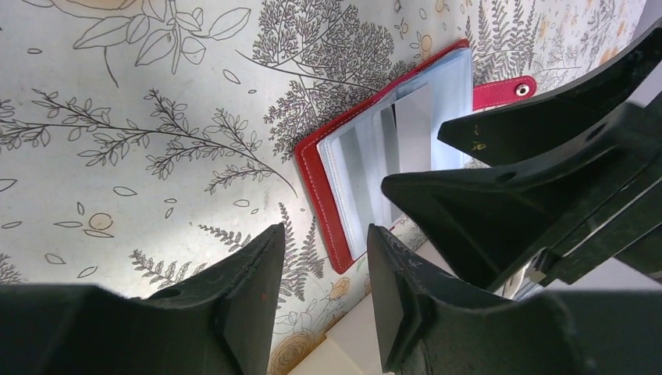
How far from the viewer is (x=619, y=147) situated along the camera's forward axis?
0.10 meters

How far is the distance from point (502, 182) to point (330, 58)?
0.10 m

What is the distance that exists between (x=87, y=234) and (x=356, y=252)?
0.15 m

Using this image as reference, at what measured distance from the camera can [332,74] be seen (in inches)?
6.87

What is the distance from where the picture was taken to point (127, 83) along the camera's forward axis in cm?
11.8

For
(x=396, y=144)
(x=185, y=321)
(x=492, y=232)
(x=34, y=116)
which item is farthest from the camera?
(x=396, y=144)

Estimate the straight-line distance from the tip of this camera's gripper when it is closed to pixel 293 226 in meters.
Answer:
0.05

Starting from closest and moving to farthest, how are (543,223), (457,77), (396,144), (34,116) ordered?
(34,116), (543,223), (396,144), (457,77)

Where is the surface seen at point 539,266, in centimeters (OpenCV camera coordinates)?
(9.6, 3.5, 15.5)

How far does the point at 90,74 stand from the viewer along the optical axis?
11.0cm

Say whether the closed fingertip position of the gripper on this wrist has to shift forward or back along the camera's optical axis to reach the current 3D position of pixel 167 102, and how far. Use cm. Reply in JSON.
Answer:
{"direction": "back", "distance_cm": 2.1}

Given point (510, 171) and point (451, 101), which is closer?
point (510, 171)

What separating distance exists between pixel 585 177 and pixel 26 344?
0.453 feet

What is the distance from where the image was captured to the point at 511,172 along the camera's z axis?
0.436 ft

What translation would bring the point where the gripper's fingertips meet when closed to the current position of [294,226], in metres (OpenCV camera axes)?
(-0.020, 0.002, 0.044)

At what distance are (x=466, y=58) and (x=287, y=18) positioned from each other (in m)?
0.15

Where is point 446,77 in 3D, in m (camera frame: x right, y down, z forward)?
(0.079, -0.079, 0.232)

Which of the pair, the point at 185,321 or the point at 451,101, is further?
the point at 451,101

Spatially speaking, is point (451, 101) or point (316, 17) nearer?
point (316, 17)

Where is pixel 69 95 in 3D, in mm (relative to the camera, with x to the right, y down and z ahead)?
(-86, -31, 108)

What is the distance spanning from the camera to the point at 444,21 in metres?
0.22

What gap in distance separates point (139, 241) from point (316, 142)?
93mm

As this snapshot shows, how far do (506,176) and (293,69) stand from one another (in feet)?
0.34

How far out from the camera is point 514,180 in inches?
5.00

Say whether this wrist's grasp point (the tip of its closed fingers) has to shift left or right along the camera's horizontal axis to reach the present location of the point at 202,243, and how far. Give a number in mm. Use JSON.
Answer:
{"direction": "left", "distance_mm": 59}

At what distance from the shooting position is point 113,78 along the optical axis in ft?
0.38

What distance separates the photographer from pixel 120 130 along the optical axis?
12.1 cm
